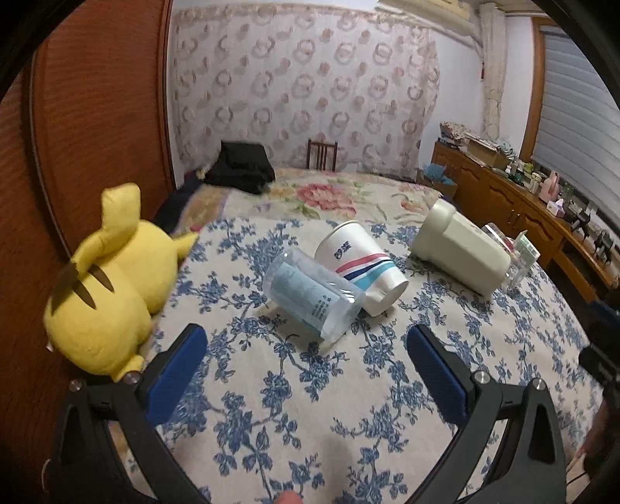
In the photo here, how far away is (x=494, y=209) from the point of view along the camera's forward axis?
1.27m

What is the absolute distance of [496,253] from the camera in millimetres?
236

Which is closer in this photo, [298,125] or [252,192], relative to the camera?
[252,192]

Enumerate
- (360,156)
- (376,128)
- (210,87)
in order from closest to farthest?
1. (210,87)
2. (376,128)
3. (360,156)

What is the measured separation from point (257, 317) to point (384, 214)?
91.9 cm

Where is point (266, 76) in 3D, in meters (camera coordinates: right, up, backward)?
(-0.326, 1.427, -1.459)

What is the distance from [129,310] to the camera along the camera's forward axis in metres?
0.37

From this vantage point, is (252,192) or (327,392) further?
(252,192)

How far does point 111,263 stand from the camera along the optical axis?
0.38 meters

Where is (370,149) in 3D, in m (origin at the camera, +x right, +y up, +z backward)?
(0.556, 0.960, -1.914)

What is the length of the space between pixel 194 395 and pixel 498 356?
319 mm

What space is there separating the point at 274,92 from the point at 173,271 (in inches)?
67.34

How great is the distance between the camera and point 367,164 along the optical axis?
2005mm

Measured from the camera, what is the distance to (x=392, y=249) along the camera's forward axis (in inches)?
13.15

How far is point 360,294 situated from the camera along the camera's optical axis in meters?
0.21

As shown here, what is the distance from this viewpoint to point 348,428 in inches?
5.82

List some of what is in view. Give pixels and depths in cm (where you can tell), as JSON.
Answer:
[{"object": "clear plastic cup", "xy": [312, 295]}, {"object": "yellow plush toy", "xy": [112, 279], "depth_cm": 36.5}]

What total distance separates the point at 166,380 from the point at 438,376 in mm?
103
